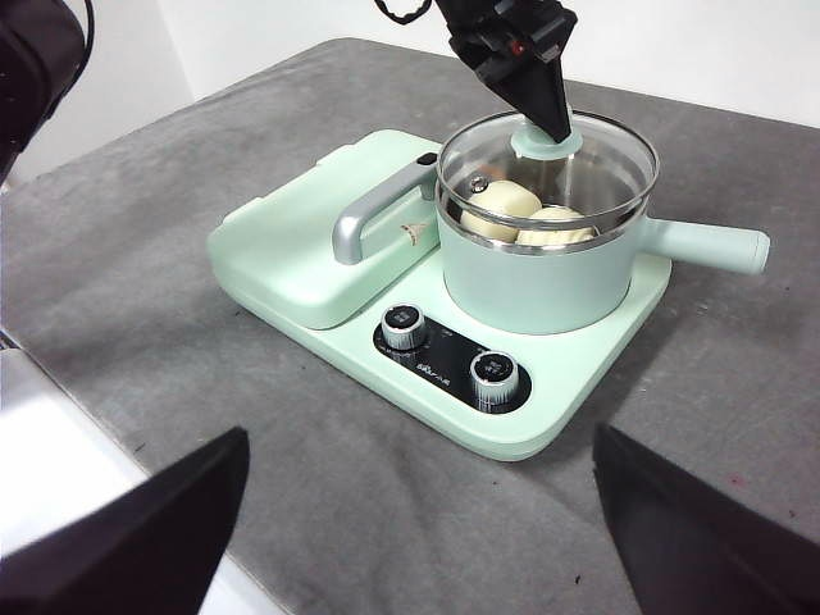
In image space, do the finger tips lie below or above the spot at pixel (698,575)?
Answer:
In the photo, the finger tips are above the spot at pixel (698,575).
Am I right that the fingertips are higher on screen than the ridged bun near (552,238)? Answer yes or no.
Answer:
No.
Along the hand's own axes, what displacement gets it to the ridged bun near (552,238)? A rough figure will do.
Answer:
Shift 9 cm to the right, 3 cm down and 27 cm forward.
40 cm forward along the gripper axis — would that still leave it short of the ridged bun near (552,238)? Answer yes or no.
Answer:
no
